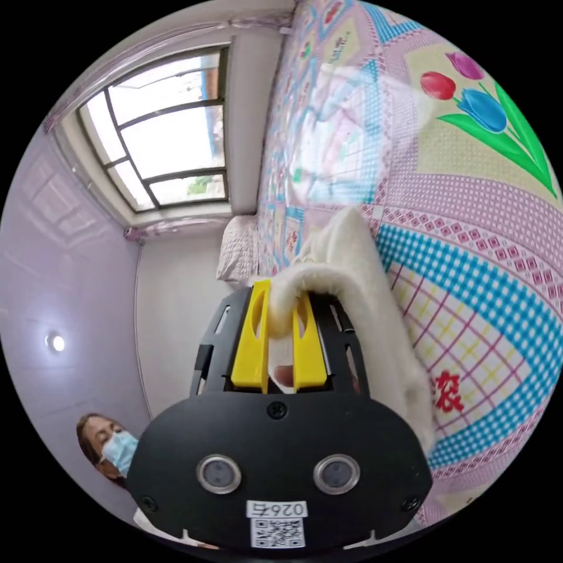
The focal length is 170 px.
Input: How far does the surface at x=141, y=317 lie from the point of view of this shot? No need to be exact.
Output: 2.1 metres
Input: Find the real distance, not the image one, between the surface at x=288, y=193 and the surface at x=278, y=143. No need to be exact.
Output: 0.4 metres
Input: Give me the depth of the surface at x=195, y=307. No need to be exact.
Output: 2.3 metres
